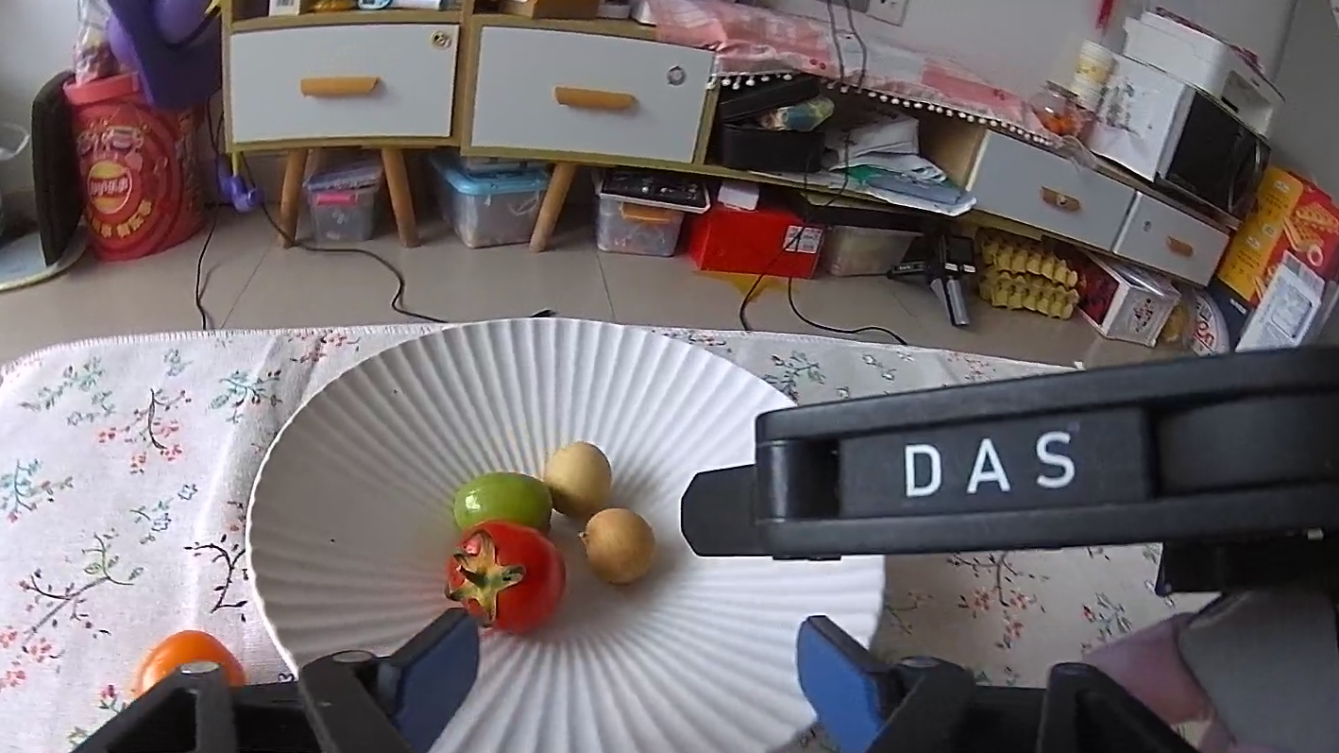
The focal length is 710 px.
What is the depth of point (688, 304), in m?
1.13
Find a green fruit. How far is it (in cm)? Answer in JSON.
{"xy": [494, 496], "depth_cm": 23.6}
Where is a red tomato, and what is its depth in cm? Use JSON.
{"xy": [504, 569], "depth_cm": 20.2}
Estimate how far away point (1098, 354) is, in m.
1.36
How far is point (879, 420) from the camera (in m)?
0.09
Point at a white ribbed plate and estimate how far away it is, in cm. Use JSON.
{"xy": [651, 689], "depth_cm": 20.1}
